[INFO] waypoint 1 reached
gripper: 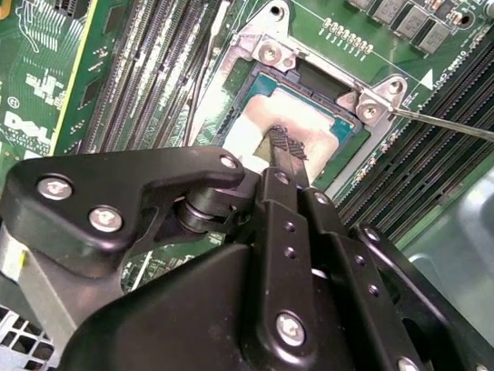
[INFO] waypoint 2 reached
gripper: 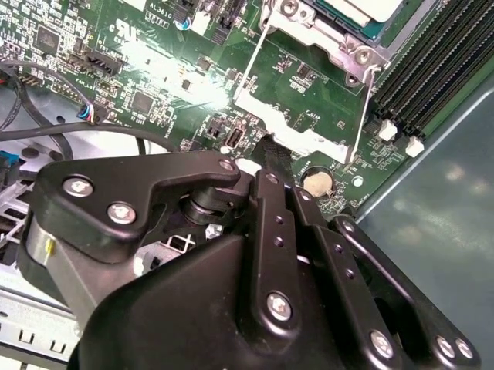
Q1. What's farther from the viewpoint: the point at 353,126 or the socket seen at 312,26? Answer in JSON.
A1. {"estimate": "point at 353,126"}

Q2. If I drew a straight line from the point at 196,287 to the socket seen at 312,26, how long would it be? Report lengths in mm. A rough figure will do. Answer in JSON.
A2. {"estimate_mm": 141}

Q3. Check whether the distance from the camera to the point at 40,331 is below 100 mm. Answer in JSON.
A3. {"estimate": false}

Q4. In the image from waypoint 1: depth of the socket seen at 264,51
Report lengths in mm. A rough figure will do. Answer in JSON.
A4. {"estimate_mm": 135}

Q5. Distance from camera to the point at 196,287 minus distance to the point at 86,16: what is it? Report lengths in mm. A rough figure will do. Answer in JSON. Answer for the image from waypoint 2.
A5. {"estimate_mm": -94}

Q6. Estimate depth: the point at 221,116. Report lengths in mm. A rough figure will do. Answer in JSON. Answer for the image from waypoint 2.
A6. {"estimate_mm": 188}

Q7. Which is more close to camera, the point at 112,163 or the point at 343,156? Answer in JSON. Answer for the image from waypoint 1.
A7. {"estimate": "point at 112,163"}

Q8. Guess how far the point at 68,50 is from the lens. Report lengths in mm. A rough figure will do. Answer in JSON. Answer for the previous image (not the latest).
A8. {"estimate_mm": 144}

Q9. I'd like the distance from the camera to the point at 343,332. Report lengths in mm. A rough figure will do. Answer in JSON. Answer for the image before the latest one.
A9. {"estimate_mm": 77}

